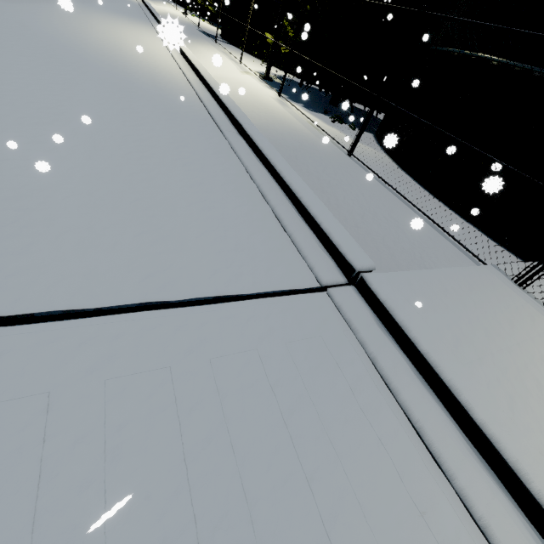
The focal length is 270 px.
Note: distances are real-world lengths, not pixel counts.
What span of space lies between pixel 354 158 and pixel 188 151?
4.82m

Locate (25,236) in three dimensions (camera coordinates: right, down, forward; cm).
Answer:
(-219, -31, 242)

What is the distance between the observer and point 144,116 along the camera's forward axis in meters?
5.27

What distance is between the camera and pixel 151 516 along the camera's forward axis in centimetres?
142

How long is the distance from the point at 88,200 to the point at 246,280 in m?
1.98

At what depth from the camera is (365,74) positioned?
448 inches

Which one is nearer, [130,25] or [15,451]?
[15,451]

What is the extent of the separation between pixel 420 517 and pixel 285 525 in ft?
3.17

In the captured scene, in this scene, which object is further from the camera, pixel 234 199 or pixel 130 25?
pixel 130 25

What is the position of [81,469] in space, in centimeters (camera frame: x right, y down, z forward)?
(-103, 107, 147)

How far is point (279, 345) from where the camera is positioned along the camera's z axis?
244 cm

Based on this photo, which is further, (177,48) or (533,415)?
(533,415)

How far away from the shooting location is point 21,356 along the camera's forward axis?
5.74 feet

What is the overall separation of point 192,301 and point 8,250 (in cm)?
155

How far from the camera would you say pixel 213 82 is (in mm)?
7938

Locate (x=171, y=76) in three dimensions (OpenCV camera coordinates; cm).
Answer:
(-297, -576, 803)

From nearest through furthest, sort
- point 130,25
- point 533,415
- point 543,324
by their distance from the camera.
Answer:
point 533,415 < point 543,324 < point 130,25

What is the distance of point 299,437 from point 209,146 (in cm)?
503

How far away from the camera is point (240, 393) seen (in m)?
2.04

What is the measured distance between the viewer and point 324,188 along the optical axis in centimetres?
579

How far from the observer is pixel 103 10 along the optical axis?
1273cm

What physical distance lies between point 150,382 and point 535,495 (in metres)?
2.82

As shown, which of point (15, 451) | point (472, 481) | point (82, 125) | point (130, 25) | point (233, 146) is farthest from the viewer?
point (130, 25)
